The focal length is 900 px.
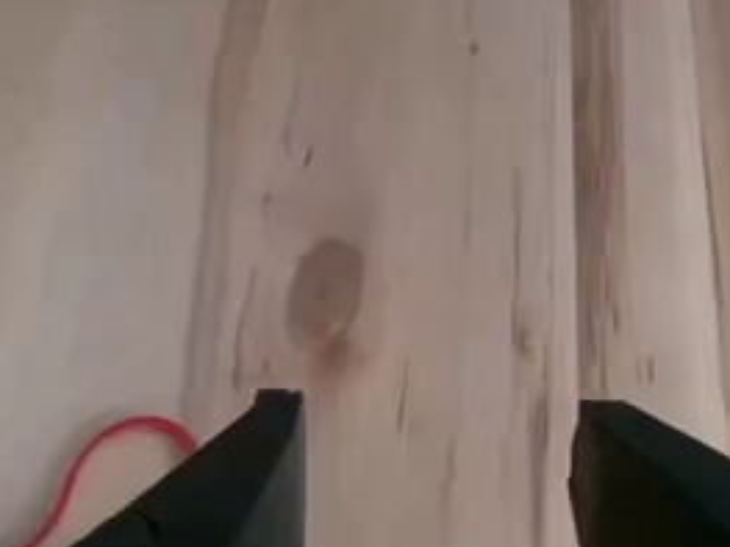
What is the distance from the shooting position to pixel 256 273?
0.20 meters

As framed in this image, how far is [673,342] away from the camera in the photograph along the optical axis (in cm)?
23.1

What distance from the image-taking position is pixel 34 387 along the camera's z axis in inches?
6.78

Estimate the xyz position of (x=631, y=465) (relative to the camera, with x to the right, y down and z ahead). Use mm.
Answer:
(25, 18, 85)

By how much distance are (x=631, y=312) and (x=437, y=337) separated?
56 mm

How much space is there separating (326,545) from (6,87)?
11.7cm

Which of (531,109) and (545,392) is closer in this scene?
(545,392)

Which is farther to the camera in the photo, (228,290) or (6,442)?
(228,290)

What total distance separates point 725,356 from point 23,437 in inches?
6.79

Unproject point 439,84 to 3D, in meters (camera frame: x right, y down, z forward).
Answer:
(0.019, -0.049, 0.233)

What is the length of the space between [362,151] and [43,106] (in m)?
0.07

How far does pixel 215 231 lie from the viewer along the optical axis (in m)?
0.20

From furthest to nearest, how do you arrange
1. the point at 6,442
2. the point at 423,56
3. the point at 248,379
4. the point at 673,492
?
the point at 423,56 > the point at 248,379 > the point at 6,442 > the point at 673,492

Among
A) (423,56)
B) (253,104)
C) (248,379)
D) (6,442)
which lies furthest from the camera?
(423,56)

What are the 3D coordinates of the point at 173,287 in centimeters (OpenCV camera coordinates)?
(-4.0, 0.3, 18.9)

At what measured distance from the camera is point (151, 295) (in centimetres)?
18.6

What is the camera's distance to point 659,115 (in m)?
0.26

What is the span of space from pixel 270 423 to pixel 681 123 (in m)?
0.20

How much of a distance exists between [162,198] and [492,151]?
0.283 feet

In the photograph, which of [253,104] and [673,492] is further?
[253,104]

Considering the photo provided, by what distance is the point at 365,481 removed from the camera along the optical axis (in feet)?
0.62

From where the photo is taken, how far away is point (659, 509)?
79 millimetres

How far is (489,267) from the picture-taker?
219 mm
